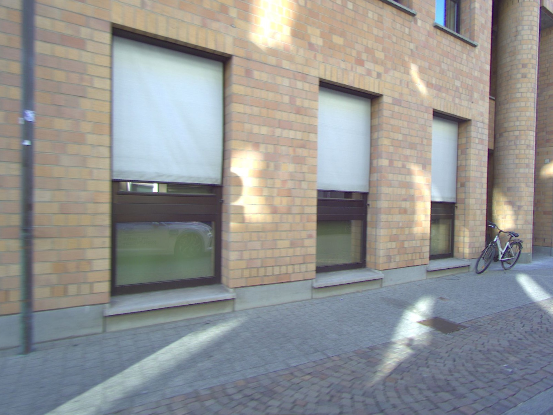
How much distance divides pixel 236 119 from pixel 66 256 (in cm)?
259

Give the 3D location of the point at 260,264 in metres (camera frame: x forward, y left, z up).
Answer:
(4.95, 0.23, -0.80)

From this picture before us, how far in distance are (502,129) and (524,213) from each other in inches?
92.0

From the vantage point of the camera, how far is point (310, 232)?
17.8 ft

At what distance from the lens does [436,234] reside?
323 inches

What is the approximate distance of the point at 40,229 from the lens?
369 centimetres

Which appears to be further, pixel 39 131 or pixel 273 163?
pixel 273 163

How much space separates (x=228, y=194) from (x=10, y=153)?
240 cm

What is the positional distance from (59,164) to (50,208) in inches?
18.3

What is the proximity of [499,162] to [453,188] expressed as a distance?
2.70 meters

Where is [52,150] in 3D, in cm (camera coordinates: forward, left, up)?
(373, 238, 59)

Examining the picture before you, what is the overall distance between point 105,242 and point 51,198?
27.6 inches

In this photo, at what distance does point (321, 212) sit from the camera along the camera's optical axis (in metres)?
5.92

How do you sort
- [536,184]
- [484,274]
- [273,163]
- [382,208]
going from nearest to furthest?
[273,163] → [382,208] → [484,274] → [536,184]

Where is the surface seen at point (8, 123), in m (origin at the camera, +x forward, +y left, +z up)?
(3.54, 2.70, 0.81)

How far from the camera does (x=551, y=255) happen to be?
32.6 feet

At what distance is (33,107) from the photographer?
12.0ft

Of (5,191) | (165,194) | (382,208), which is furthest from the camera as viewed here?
(382,208)

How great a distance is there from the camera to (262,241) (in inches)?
196

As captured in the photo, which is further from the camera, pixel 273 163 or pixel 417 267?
pixel 417 267

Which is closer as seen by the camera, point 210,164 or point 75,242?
point 75,242

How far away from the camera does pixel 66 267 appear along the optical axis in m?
3.78

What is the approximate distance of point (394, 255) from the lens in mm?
6479
